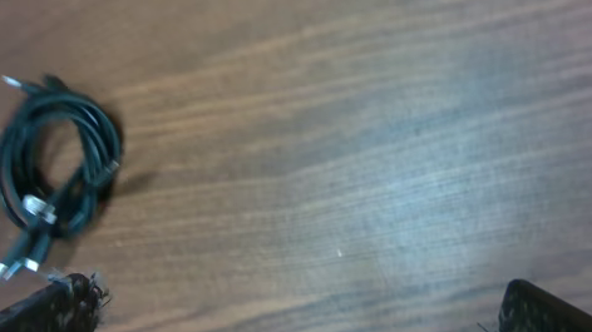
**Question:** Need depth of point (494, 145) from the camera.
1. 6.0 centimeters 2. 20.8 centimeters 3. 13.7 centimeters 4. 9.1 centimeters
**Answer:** 2

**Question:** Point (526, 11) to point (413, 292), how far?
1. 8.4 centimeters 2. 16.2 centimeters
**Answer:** 2

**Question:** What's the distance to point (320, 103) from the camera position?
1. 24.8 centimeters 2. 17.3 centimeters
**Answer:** 1

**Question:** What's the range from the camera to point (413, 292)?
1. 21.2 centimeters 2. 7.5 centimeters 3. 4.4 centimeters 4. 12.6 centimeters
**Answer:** 1

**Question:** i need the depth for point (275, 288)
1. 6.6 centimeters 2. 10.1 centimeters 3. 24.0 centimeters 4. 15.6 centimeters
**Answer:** 3

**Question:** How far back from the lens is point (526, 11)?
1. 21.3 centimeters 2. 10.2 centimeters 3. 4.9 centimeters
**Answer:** 1

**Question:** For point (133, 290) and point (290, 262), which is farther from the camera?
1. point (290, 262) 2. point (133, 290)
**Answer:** 2

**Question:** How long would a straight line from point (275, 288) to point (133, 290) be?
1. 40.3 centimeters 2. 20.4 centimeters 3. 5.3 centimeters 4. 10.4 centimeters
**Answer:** 4

